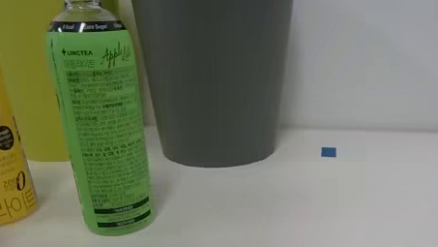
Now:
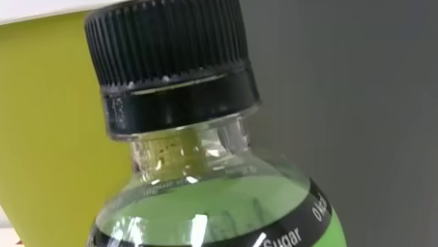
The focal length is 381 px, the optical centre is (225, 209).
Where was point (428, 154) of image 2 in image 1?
[225, 59]
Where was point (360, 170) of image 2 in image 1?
[192, 64]
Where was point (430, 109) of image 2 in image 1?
[223, 34]
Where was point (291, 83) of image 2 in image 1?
[158, 12]
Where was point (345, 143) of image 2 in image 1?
[184, 48]
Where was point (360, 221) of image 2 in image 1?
[194, 95]
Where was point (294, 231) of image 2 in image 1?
[106, 25]
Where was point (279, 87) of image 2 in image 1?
[153, 14]
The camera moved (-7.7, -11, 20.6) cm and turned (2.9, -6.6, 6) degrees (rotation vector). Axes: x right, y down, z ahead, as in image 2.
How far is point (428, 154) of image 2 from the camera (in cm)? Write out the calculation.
In image 1: (225, 59)
Lens distortion: small
With the camera's turn undone = (225, 59) rotated by (-2.9, 6.6, -6) degrees = (254, 79)
Disparity in x = 254 - 428 = -174 px
Pixels from centre = 254 - 225 = 29 px
Depth = (focal length · move right - pixels from centre · move ahead) / disparity = (381 · (-7.7) - 29 · 20.6) / (-174) = (-2933.7 - 597.4) / (-174) = -3531.1 / (-174) = 20.3 cm
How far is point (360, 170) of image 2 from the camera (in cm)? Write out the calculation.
In image 1: (192, 64)
Lens distortion: small
With the camera's turn undone = (192, 64) rotated by (-2.9, 6.6, -6) degrees = (222, 88)
Disparity in x = 222 - 360 = -138 px
Pixels from centre = 222 - 225 = -3 px
Depth = (focal length · move right - pixels from centre · move ahead) / disparity = (381 · (-7.7) - (-3) · 20.6) / (-138) = (-2933.7 - (-61.8)) / (-138) = -2871.9 / (-138) = 20.8 cm
